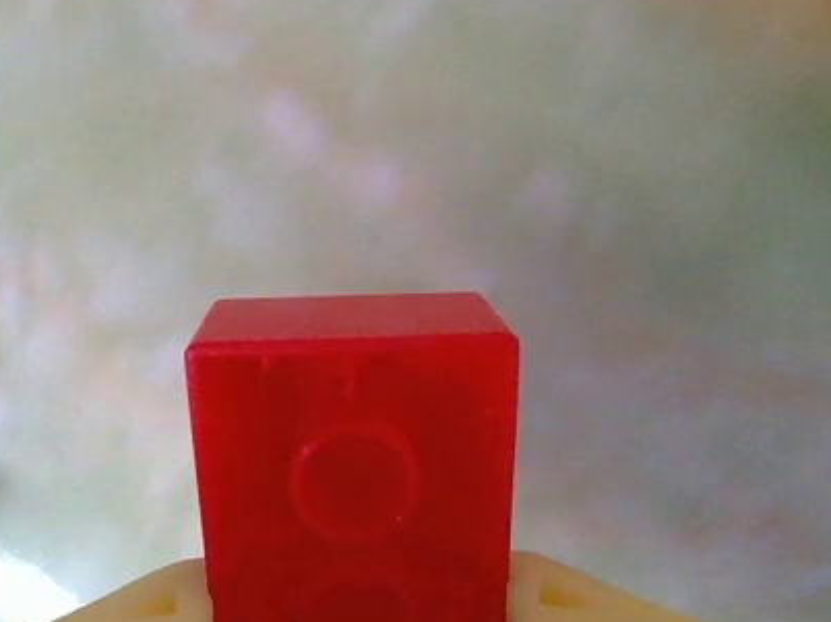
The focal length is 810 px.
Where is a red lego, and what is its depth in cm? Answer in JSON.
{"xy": [352, 418], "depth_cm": 7.4}
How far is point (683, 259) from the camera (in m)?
0.18
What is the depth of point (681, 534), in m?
0.18
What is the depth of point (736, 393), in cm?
18.0
